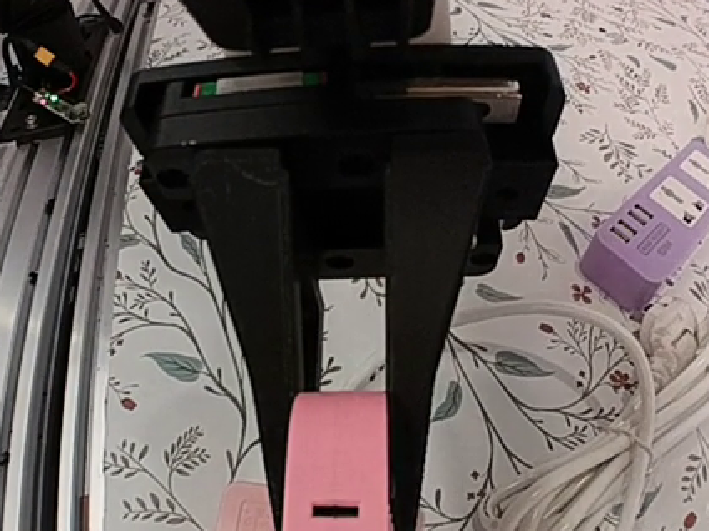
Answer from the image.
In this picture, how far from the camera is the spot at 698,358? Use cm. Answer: 23.9 cm
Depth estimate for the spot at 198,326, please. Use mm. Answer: 295 mm
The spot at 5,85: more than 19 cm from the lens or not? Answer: Yes
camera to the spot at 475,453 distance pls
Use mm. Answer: 254 mm
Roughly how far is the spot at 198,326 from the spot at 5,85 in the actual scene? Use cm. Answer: 36.4 cm
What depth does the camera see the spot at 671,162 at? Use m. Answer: 0.346 m
